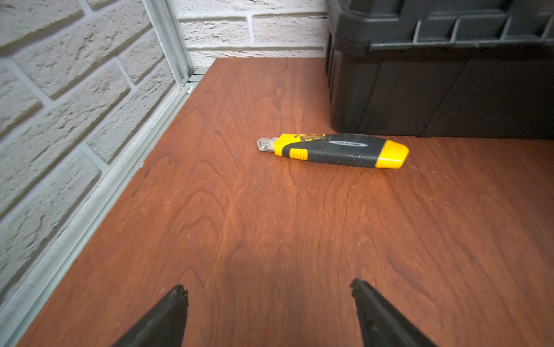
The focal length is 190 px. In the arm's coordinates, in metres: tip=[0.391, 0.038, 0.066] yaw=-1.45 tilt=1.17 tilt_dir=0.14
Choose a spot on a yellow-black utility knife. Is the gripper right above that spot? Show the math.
Yellow-black utility knife: pixel (333, 150)
Where the gripper would land: (278, 309)
Gap right in the picture ≈ 0.062 m
Gap up in the picture ≈ 0.128 m
Picture right, in the arm's axes = (cos(yaw), sin(yaw)) = (cos(-1.45), sin(-1.45)) = (0.121, -0.993)
Picture up, in the arm's axes = (-sin(yaw), cos(yaw)) = (0.993, 0.121)
Move = gap right × picture right + gap up × picture up = 0.062 × (0.121, -0.993) + 0.128 × (0.993, 0.121) = (0.135, -0.046) m
Target = tip + move = (0.391, 0.038) + (0.135, -0.046) = (0.526, -0.008) m
Length of the move = √(0.135² + (-0.046)²) = 0.143 m
Lined up (within 0.02 m)? 0.143 ≥ 0.02, so no
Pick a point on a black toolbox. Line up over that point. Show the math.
Black toolbox: pixel (434, 75)
Where the gripper would land: (278, 309)
Gap right in the picture ≈ 0.144 m
Gap up in the picture ≈ 0.151 m
Picture right, in the arm's axes = (cos(yaw), sin(yaw)) = (cos(-1.45), sin(-1.45)) = (0.121, -0.993)
Picture up, in the arm's axes = (-sin(yaw), cos(yaw)) = (0.993, 0.121)
Move = gap right × picture right + gap up × picture up = 0.144 × (0.121, -0.993) + 0.151 × (0.993, 0.121) = (0.167, -0.125) m
Target = tip + move = (0.391, 0.038) + (0.167, -0.125) = (0.558, -0.087) m
Length of the move = √(0.167² + (-0.125)²) = 0.209 m
Lined up before moving (within 0.02 m)? 0.209 ≥ 0.02, so no
